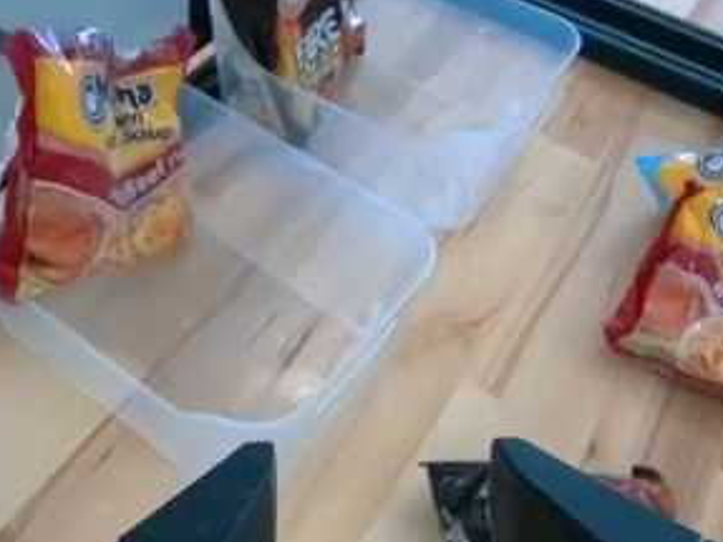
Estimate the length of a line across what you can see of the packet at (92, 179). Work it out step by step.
Real size: about 10.7 cm
Endpoints: (91, 272), (94, 32)
Apparent size = sqrt((94 - 91)^2 + (272 - 32)^2) = 240 px
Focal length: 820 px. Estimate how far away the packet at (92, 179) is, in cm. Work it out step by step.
Depth = focal length * real size / apparent size = 820 * 10.7 / 240 = 36.6 cm
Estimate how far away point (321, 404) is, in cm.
35.2
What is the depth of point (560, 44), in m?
0.600
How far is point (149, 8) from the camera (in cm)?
204.4
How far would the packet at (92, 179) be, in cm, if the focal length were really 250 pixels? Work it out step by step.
Depth = focal length * real size / apparent size = 250 * 10.7 / 240 = 11.1 cm
